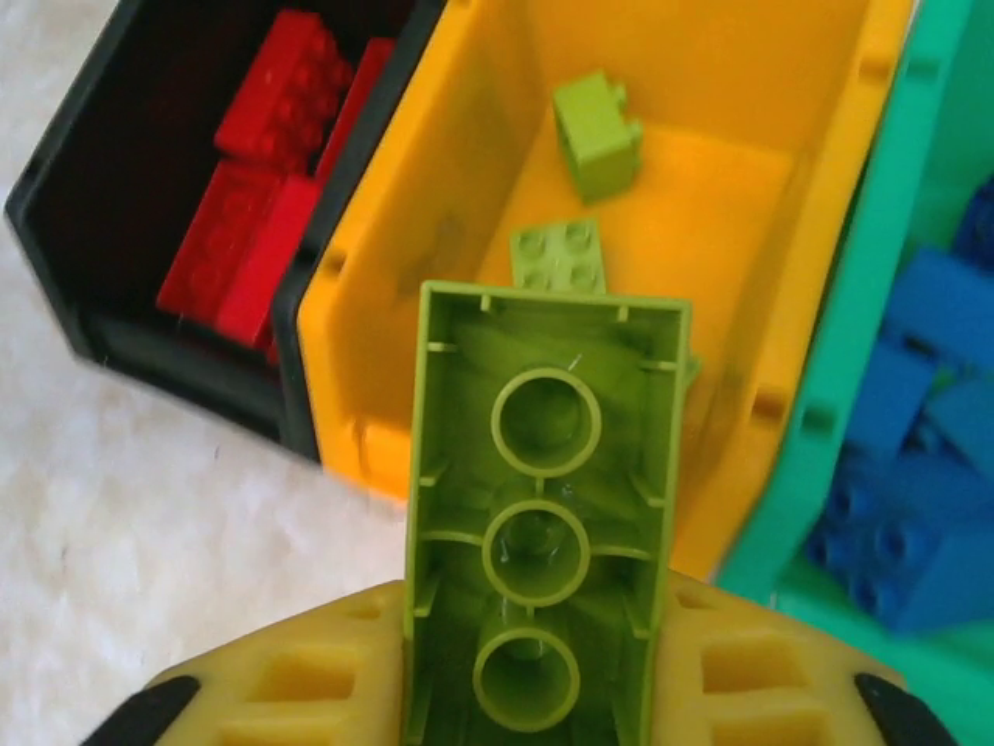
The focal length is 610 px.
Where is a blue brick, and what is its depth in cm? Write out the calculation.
Pixel: (898, 376)
Edges: (868, 450), (908, 352)
Span in the image = √((908 - 868)² + (450 - 352)²) = 106 px
Physical span ≈ 3.0 cm
Distance = focal length × physical span / span in the image = 610 × 3.0 / 106 = 17.3 cm
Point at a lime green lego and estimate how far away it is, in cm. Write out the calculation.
Pixel: (550, 392)
Edges: (411, 512), (670, 528)
Span in the image = √((670 - 411)² + (528 - 512)²) = 259 px
Physical span ≈ 3.1 cm
Distance = focal length × physical span / span in the image = 610 × 3.1 / 259 = 7.3 cm
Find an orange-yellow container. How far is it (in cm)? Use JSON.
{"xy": [757, 97], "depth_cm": 20.1}
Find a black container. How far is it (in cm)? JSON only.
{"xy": [104, 198], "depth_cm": 21.6}
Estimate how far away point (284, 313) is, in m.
0.166
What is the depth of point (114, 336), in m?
0.226
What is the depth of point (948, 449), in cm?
16.6
